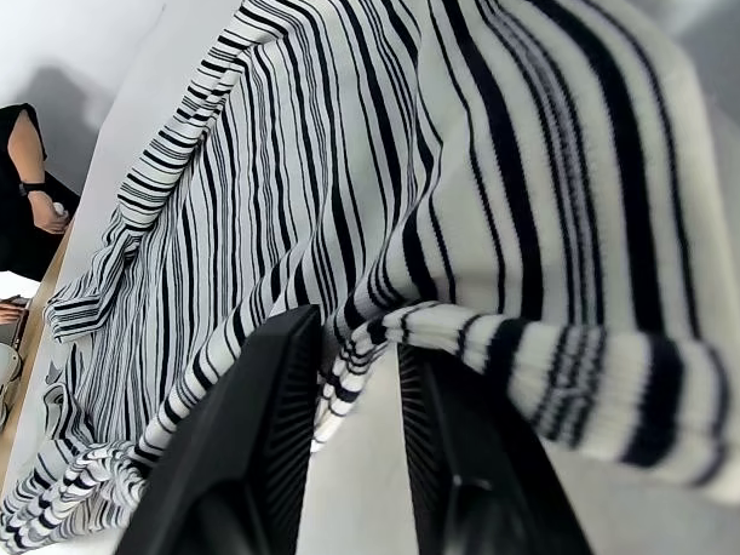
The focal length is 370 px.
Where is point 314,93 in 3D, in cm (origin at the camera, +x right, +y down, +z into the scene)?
(-2.8, -9.1, 18.8)

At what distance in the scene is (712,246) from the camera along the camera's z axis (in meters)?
0.08

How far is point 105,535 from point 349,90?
0.952 ft

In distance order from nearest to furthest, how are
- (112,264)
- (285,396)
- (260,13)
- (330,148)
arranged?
(285,396) → (330,148) → (260,13) → (112,264)

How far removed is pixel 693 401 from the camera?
0.07 metres

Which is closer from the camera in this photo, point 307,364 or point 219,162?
point 307,364

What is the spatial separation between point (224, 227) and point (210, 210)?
0.03m

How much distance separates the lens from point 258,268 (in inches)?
6.99

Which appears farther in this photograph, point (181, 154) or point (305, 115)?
point (181, 154)

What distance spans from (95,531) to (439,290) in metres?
0.29

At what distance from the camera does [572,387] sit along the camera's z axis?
0.216ft

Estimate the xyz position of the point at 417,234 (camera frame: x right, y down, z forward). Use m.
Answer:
(0.010, -0.009, 0.081)

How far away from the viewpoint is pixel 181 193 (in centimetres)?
28.0

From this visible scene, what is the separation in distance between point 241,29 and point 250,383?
9.95 inches

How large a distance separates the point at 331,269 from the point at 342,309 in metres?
0.04

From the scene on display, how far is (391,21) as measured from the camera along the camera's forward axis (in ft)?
0.52

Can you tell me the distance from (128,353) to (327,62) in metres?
0.24

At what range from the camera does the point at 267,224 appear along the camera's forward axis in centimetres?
18.4

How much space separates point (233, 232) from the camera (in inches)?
8.21

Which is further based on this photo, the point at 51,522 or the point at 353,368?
the point at 51,522

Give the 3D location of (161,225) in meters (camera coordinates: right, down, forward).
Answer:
(-0.167, -0.041, 0.298)

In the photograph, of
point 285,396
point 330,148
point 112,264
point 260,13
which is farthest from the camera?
point 112,264

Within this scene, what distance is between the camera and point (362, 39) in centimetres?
16.9
